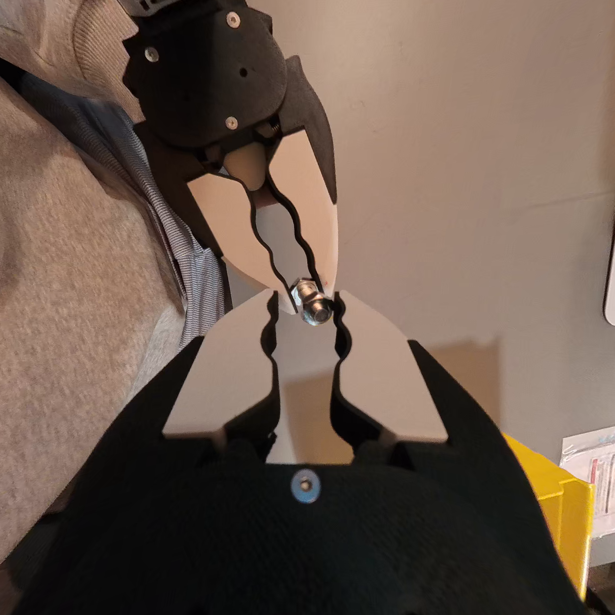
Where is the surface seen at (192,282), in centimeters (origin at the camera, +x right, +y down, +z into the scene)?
(-15.0, -3.3, 33.8)

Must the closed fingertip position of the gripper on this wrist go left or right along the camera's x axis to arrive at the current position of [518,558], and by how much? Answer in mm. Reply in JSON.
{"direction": "right", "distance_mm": 37}

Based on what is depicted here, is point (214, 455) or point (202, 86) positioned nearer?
point (214, 455)

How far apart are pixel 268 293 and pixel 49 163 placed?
254 millimetres

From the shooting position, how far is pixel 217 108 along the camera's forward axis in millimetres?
125

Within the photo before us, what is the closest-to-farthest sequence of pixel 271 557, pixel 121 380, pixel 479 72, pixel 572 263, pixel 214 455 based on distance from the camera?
pixel 271 557, pixel 214 455, pixel 121 380, pixel 479 72, pixel 572 263

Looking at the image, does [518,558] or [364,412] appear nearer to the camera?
[518,558]

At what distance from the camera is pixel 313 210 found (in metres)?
0.144

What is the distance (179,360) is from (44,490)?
0.171 meters

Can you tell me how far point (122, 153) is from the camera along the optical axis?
0.299 meters

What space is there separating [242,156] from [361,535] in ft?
0.573

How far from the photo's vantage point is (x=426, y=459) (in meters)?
0.059

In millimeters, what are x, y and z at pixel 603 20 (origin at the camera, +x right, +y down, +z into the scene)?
(311, -301, 271)

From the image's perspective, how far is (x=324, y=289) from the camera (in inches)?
6.20

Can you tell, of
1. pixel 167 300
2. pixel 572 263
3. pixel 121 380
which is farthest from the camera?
pixel 572 263

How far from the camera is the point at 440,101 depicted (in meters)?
0.269

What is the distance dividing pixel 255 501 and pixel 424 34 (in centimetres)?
39.0

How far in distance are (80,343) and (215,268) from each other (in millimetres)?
190

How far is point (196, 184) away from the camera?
0.442 feet

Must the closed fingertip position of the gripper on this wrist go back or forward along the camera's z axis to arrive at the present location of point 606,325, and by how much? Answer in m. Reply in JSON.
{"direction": "forward", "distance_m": 0.206}

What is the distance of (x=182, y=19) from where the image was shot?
115 mm

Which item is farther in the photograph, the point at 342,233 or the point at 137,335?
the point at 342,233

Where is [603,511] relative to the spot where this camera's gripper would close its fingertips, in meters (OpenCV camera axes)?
(0.491, 0.344, 0.281)

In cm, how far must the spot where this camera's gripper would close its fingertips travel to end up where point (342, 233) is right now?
16.4

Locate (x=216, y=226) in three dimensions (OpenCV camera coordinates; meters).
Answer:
(-0.050, -0.044, 0.141)

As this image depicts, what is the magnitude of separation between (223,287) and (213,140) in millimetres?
266

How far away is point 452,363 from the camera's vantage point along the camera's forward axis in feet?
1.104
